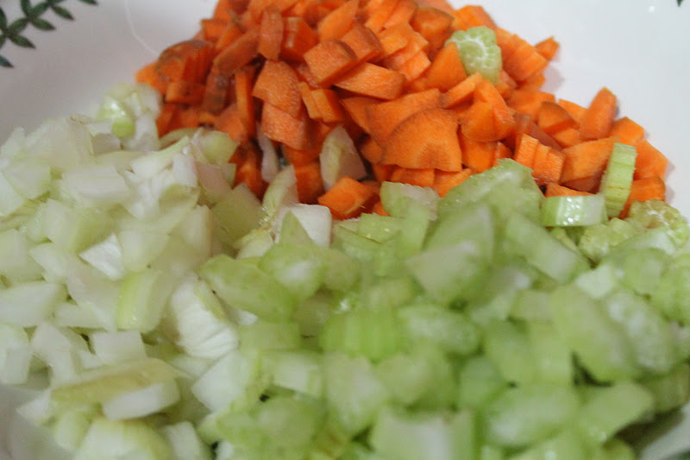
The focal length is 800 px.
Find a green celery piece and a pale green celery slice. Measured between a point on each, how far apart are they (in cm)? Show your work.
Green celery piece: pixel (529, 413), depth ≈ 11.3 cm
Pale green celery slice: pixel (573, 211), depth ≈ 14.1 cm
Offset in the image plane ≈ 3.2 cm
Depth offset = 14.1 - 11.3 = 2.8 cm
Straight-line distance = sqrt(offset in the image plane^2 + depth offset^2) = sqrt(3.2^2 + 2.8^2) = 4.3 cm
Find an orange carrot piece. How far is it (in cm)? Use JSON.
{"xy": [425, 141], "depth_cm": 16.3}
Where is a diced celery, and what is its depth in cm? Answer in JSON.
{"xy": [247, 287], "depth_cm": 13.0}
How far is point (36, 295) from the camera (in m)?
0.14
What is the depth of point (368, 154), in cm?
18.0
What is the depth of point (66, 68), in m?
0.19
